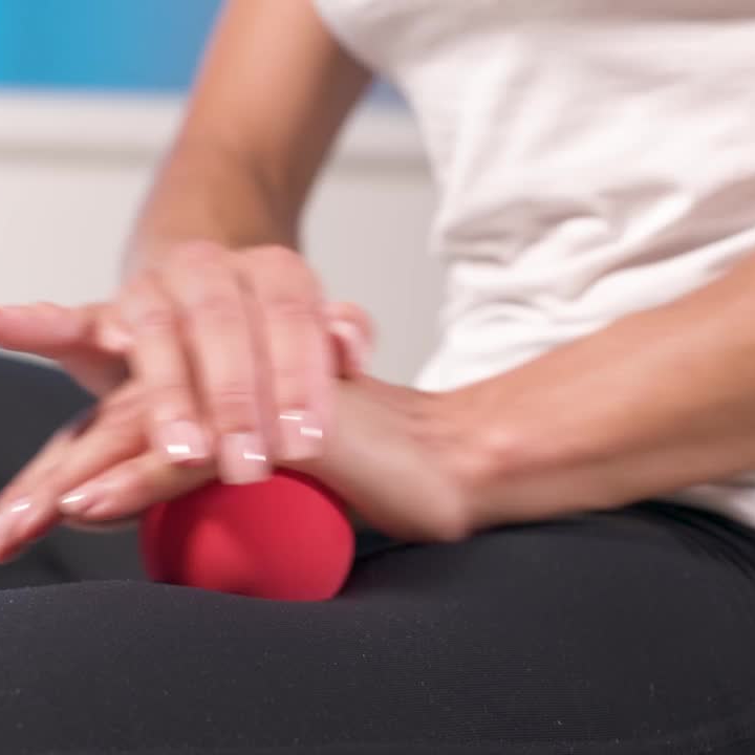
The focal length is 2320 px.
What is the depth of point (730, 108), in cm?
77.8
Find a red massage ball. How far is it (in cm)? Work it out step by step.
Position in the image: (252, 539)
Edge pixels: (138, 539), (351, 541)
Apparent size = sqrt((351 - 138)**2 + (541 - 539)**2) = 213 px
True size ~ 6.4 cm
Depth = focal length * true size / apparent size = 2320 * 6.4 / 213 = 69.7 cm
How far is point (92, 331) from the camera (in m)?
0.742
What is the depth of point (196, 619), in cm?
62.2
